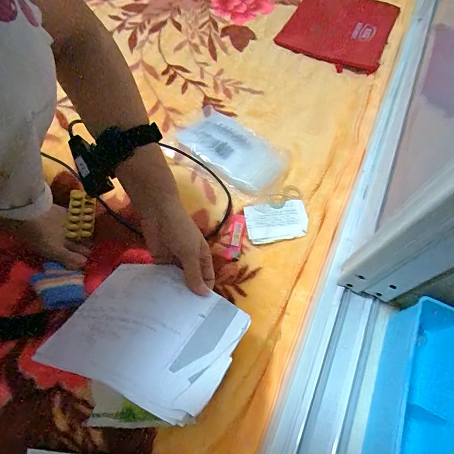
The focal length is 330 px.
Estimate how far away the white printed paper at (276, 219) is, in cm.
55.0
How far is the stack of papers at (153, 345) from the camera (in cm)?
34.8
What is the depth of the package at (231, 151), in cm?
62.7
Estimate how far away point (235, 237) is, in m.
0.519
